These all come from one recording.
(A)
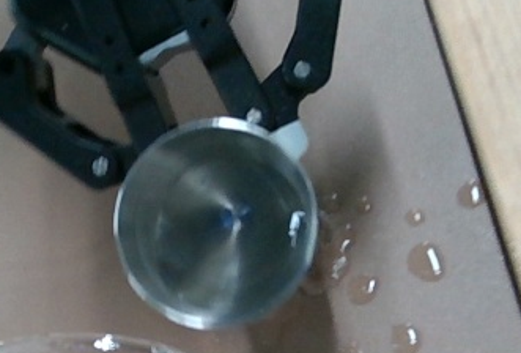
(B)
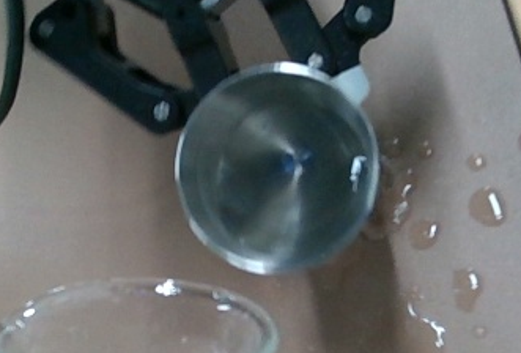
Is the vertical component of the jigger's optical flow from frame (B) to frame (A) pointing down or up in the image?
Down
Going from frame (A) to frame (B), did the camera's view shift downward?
Yes
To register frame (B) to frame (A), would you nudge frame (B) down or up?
Down
